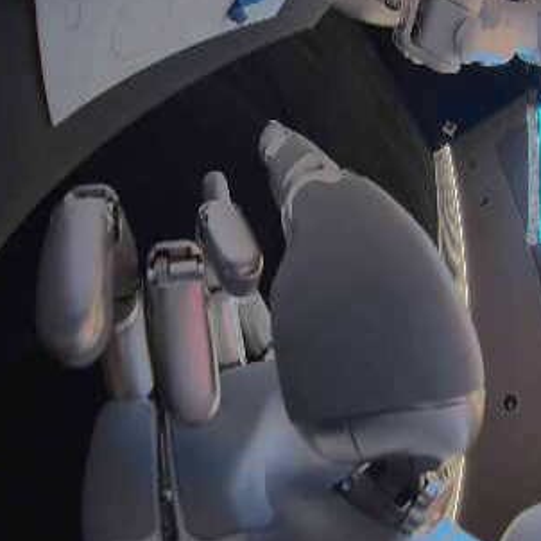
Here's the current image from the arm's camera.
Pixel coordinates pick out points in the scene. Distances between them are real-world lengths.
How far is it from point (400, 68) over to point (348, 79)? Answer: roughly 129.5 cm
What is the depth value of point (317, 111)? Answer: Approximately 111.4 cm.
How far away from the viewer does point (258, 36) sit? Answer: Roughly 38.7 cm.
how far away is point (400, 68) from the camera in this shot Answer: About 202.4 cm.
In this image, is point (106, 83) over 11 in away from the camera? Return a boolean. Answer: false
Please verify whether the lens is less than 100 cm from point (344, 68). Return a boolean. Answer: false
